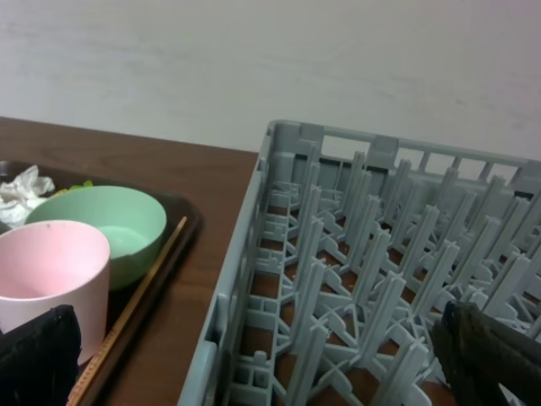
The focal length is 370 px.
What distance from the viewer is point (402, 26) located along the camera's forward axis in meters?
0.515

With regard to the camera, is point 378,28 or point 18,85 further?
point 18,85

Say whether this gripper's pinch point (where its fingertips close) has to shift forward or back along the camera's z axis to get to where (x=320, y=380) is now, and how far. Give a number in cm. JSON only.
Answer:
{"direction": "forward", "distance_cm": 15.3}

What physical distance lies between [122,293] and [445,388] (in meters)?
0.263

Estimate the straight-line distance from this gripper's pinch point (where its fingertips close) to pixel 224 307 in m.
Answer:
0.090

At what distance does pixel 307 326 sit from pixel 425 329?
114mm

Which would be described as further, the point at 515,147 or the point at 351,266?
the point at 515,147

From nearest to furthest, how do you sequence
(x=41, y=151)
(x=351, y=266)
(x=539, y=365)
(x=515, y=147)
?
(x=539, y=365) < (x=351, y=266) < (x=41, y=151) < (x=515, y=147)

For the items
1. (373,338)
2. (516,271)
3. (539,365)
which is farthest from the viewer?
(516,271)

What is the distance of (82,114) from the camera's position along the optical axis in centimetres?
60.5

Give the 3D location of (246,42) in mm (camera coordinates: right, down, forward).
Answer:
(-36, -239, 540)

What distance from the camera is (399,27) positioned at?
517 mm

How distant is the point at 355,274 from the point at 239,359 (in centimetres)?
16.3

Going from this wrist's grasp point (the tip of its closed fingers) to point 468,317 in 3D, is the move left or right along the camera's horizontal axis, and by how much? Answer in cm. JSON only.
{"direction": "right", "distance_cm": 5.1}

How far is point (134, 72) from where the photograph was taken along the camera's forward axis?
22.34 inches

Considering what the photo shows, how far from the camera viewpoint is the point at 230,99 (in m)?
0.581

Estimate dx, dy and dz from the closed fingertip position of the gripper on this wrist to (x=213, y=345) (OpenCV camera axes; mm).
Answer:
(-19, 27, 62)

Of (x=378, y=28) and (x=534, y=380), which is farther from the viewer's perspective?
(x=378, y=28)

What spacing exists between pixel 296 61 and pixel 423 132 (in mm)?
226

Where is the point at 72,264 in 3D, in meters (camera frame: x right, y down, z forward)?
(-0.136, 0.042, 0.244)

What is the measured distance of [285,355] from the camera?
10.72 inches

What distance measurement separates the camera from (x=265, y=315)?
292mm

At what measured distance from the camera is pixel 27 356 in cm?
7.2

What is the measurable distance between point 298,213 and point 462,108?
0.314m

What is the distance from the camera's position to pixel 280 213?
44.3 cm

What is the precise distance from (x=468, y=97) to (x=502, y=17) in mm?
107

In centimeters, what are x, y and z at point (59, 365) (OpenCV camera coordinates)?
(-5.0, 3.9, 8.4)
